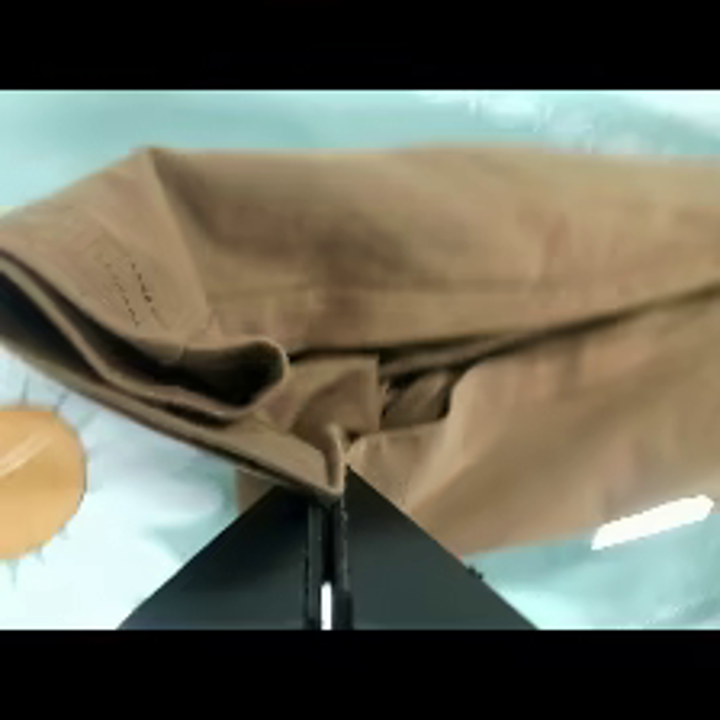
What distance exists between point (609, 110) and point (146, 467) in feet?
0.747

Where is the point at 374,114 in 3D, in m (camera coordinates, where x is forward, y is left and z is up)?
(0.233, -0.012, 0.078)

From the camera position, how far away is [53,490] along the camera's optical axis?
0.192 metres

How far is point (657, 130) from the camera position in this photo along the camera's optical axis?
0.330 m

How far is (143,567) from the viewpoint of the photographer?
0.212 metres

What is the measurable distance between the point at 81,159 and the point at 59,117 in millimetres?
10

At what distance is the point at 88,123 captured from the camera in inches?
7.13

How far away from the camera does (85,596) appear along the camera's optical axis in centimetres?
20.3

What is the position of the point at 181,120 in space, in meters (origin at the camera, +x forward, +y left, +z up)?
(0.195, 0.039, 0.064)

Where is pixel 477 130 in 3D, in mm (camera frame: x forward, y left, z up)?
(264, -49, 83)

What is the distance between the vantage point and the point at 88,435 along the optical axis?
0.640 ft

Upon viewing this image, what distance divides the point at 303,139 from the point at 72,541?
0.126 m

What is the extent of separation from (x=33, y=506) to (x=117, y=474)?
22mm

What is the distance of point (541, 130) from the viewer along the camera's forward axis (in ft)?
0.933

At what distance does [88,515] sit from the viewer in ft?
0.654

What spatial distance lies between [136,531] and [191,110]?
0.112 m

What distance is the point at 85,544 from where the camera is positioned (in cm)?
20.1
